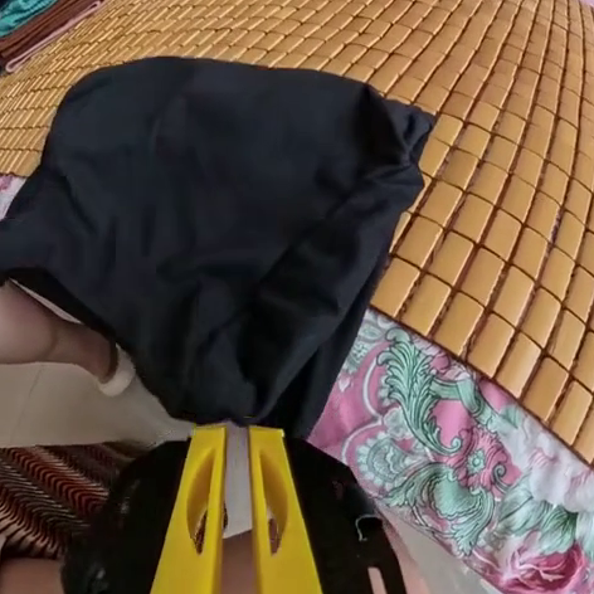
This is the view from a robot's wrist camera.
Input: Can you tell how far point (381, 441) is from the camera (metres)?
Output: Around 0.222 metres.
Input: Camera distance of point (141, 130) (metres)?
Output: Around 0.339 metres.
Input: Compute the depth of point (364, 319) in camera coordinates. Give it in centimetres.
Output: Around 24.8 centimetres.
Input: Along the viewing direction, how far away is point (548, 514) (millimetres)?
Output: Around 182 millimetres.
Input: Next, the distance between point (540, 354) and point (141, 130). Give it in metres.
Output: Around 0.400 metres.
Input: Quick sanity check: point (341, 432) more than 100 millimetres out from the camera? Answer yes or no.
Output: Yes.
